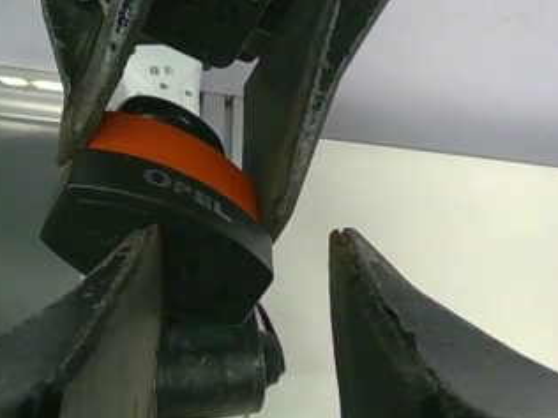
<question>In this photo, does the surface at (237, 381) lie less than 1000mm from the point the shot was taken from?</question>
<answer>yes</answer>
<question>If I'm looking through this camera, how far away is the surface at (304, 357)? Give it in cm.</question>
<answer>Maybe 61.3cm.</answer>
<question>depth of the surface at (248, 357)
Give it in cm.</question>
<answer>Approximately 45.1cm.</answer>
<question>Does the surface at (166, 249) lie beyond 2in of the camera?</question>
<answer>yes</answer>
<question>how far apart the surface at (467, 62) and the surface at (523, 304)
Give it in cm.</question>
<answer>roughly 22.9cm</answer>
